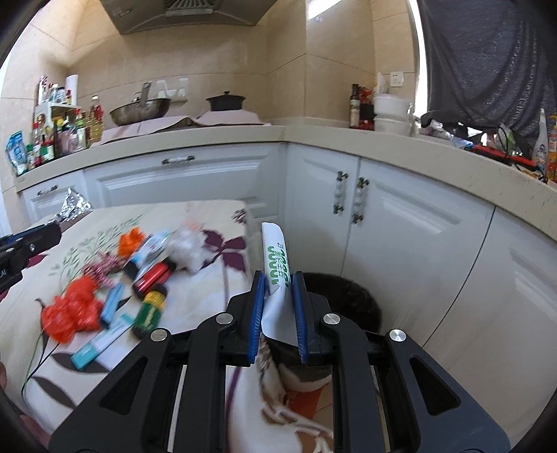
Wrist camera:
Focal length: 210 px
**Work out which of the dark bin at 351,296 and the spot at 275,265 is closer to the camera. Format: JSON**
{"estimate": "spot at 275,265"}

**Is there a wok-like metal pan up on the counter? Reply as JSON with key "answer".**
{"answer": "yes"}

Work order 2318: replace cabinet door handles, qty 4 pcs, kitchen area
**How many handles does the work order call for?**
4 pcs

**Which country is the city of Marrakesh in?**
Morocco

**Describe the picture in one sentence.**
A gripper holds a slim white packet in a kitchen, with a cloth-covered table of assorted small items on the left and white cabinets under a long counter behind.

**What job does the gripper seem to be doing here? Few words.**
Picking up or moving a packet

